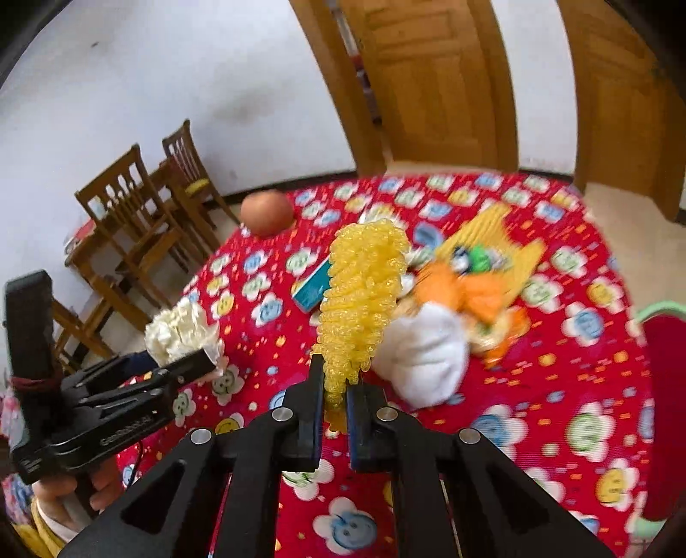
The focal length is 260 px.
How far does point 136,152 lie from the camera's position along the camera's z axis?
846mm

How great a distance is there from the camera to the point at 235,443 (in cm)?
6.6

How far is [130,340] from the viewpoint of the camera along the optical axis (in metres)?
1.438

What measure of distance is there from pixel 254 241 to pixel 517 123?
1358 mm

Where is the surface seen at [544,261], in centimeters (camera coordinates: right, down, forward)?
(19.2, -3.0, 18.9)

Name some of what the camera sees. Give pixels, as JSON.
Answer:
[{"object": "yellow ribbed wrapper", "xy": [365, 292]}]

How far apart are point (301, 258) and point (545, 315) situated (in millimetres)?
258

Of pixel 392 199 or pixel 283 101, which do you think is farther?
pixel 283 101

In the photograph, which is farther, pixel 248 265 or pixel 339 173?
pixel 339 173

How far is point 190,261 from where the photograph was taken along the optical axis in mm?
1702

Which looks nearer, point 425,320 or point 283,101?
point 425,320

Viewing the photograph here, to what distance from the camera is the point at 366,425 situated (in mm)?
75

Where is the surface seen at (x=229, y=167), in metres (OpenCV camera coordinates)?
(-0.892, -1.047, 1.881)

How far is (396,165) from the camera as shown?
167.2cm

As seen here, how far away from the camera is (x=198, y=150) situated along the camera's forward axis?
5.899 ft

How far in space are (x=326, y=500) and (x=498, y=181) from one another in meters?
0.399

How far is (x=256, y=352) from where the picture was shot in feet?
0.763

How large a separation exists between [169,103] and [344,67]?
1.464 m
